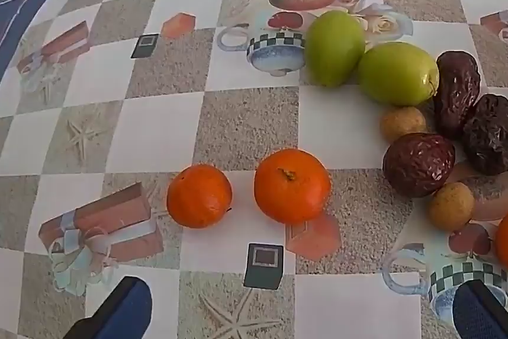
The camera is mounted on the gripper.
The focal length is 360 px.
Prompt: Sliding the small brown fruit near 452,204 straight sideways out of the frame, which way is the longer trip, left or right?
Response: left

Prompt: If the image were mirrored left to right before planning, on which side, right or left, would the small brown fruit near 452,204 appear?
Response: left

